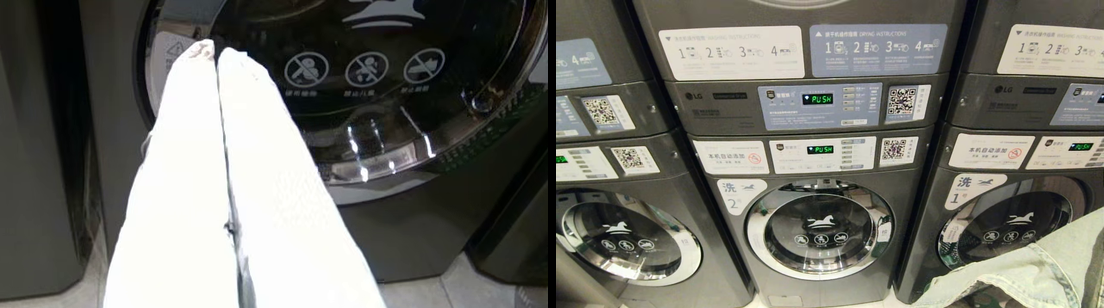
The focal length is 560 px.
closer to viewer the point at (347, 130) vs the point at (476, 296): point at (347, 130)
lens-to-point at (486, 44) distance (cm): 74.2
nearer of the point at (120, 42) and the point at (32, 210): point at (120, 42)
